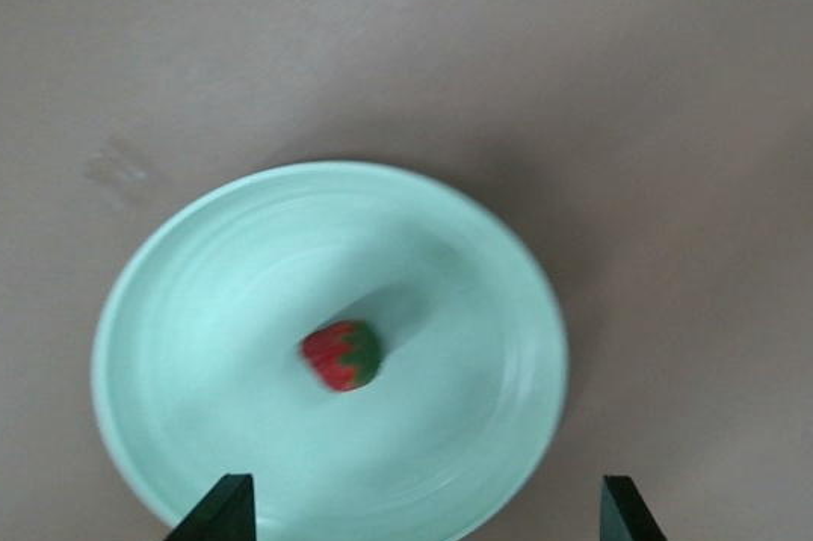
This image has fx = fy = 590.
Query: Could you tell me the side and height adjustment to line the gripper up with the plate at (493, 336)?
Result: 0.022 m right / 0.020 m up
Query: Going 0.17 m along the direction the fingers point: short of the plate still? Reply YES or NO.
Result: NO
